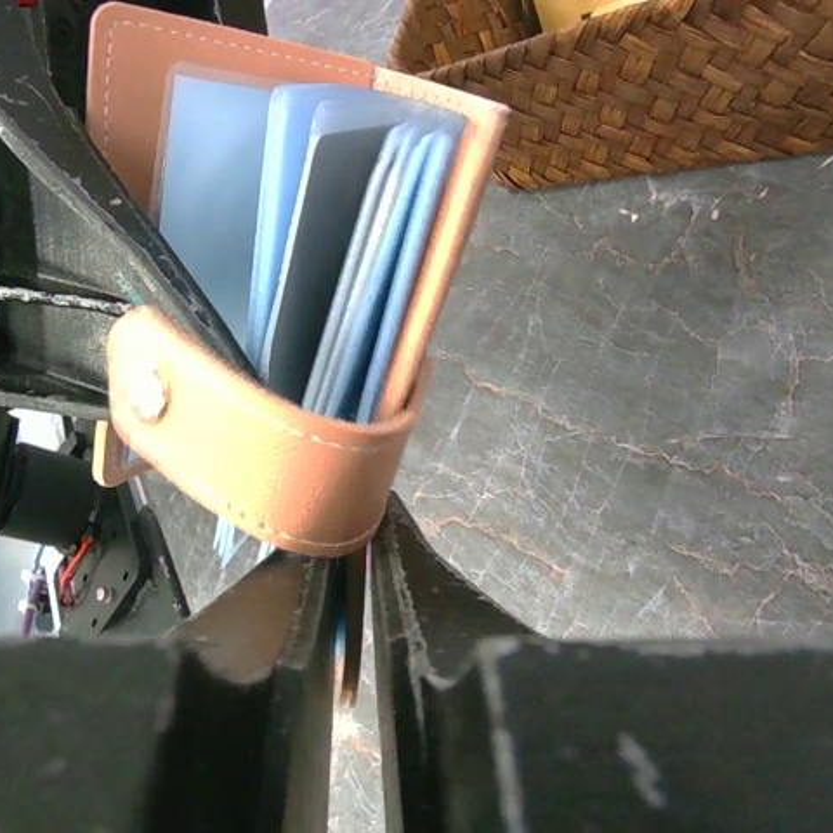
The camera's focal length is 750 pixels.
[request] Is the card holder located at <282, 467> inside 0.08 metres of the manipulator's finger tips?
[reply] yes
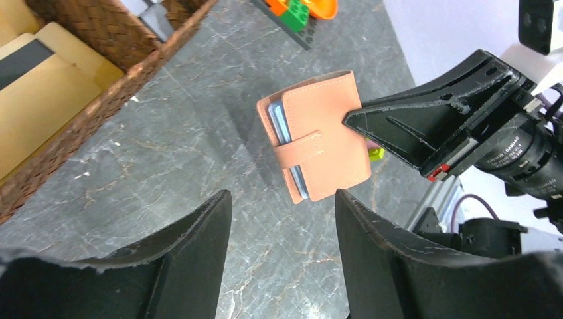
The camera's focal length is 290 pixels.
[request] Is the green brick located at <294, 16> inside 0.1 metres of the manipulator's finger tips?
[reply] no
